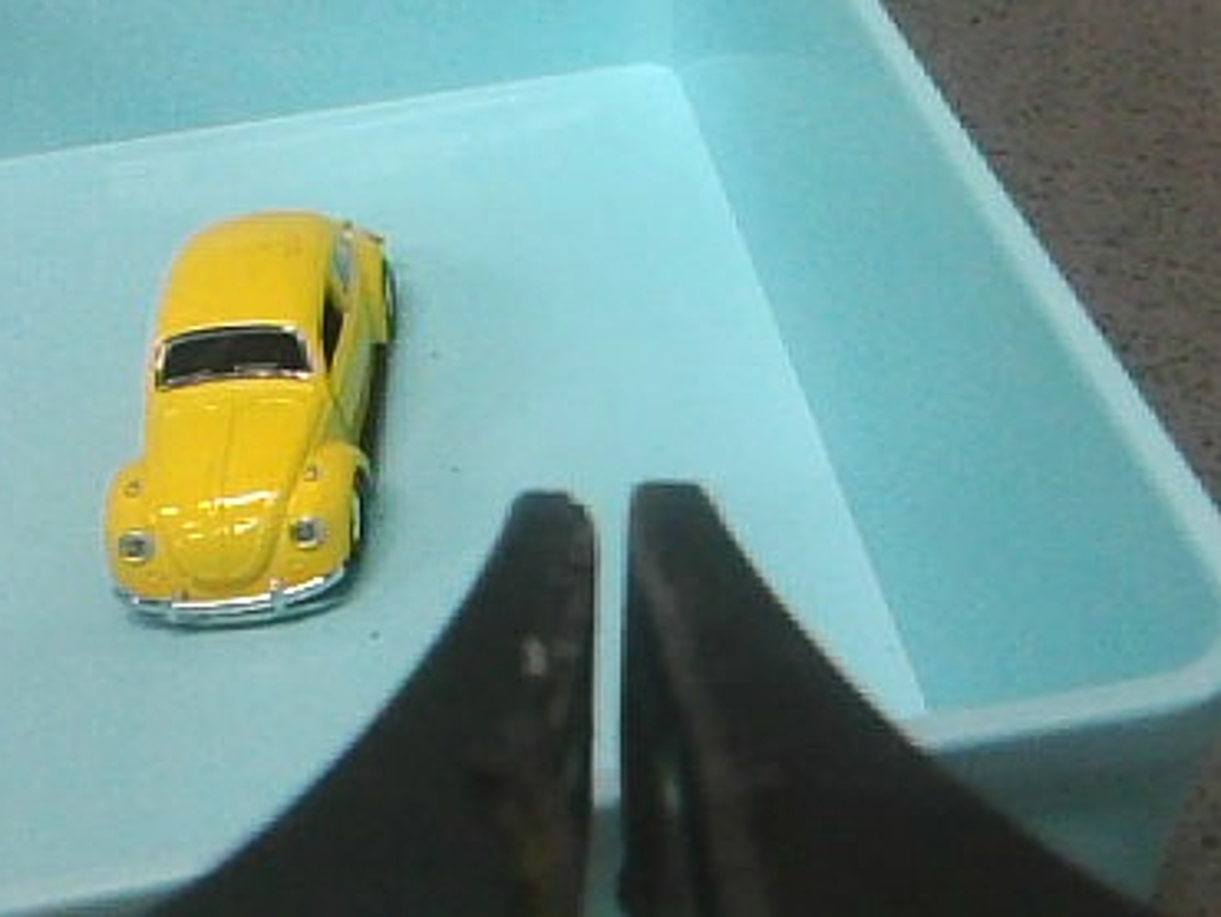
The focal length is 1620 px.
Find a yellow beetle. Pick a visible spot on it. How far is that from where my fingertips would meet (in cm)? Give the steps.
Where the fingertips would meet: at (590, 683), depth ≈ 11.6 cm
Yellow beetle: at (232, 526), depth ≈ 30.0 cm
Ahead = object depth − fingertip depth = 30.0 − 11.6 = 18.4 cm
Right of the fingertips ≈ -6.6 cm
Down from the fingertips ≈ 2.3 cm
Straight-line distance = √(ahead² + right² + down²) = √(18.4² + (-6.6)² + 2.3²) = 19.7 cm
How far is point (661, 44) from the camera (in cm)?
46.1
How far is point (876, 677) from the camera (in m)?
0.287
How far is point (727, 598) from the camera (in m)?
0.094
